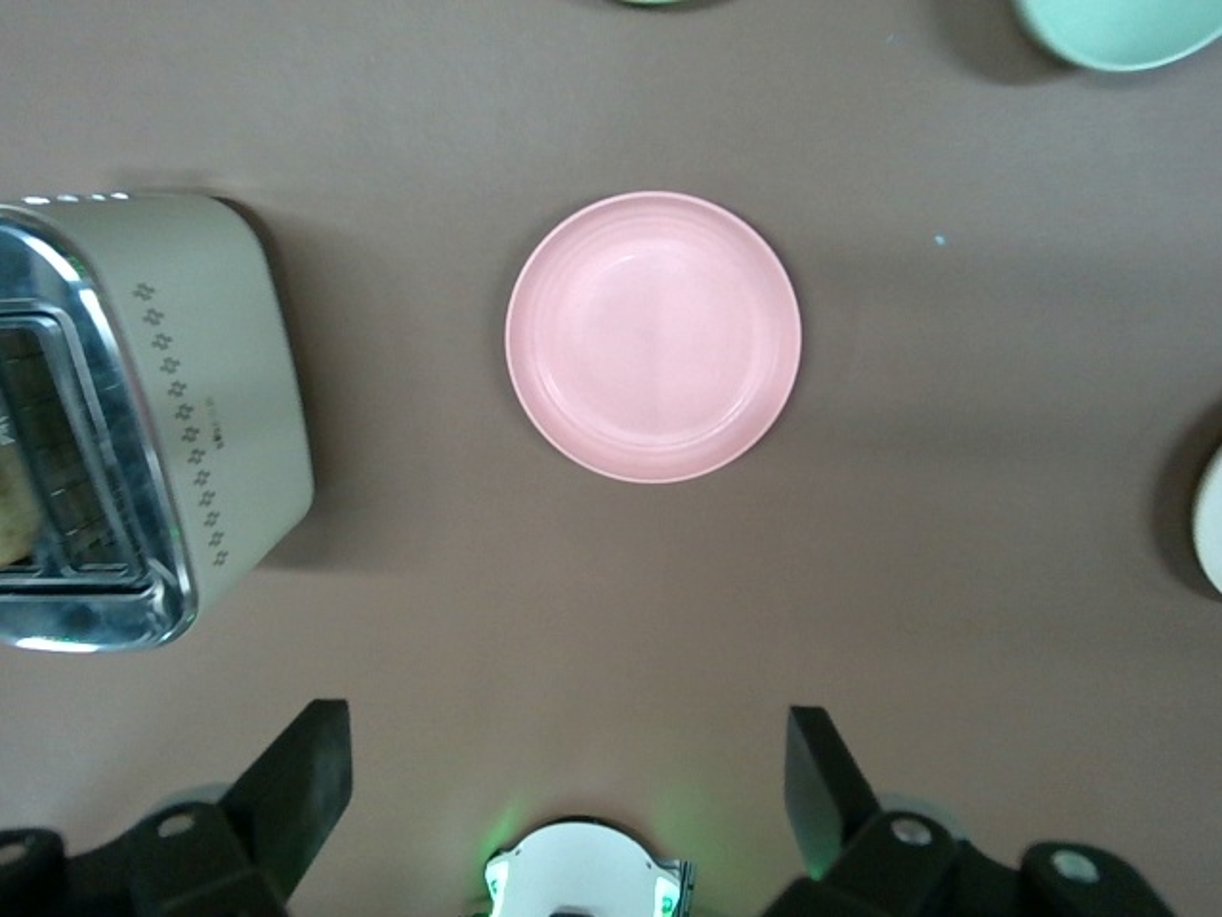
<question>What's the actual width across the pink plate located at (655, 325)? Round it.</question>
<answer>20 cm or so.</answer>
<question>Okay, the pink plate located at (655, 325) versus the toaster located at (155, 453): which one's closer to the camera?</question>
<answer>The toaster, by the look of it.</answer>
